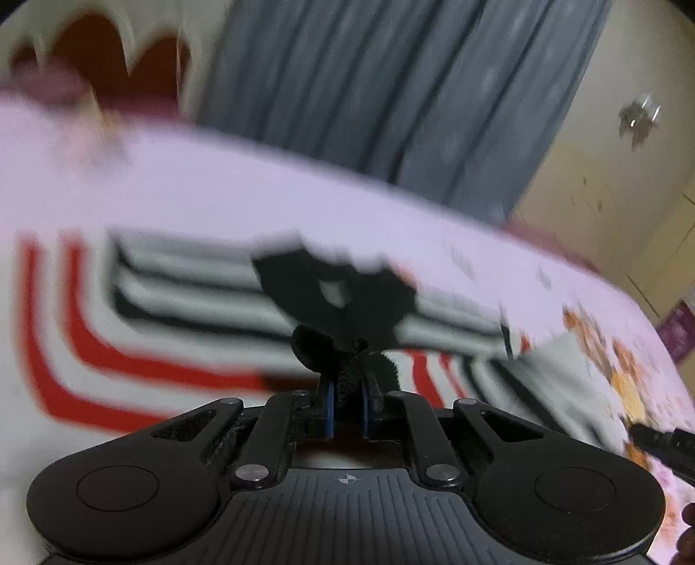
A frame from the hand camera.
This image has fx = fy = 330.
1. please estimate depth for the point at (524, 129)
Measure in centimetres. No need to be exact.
Around 138 centimetres.
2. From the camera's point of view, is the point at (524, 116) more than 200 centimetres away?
Nope.
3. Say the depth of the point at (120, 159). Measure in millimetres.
Around 340 millimetres.
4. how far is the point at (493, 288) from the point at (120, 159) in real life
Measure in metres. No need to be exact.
Around 0.59 metres.
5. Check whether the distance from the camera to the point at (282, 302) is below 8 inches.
Nope.
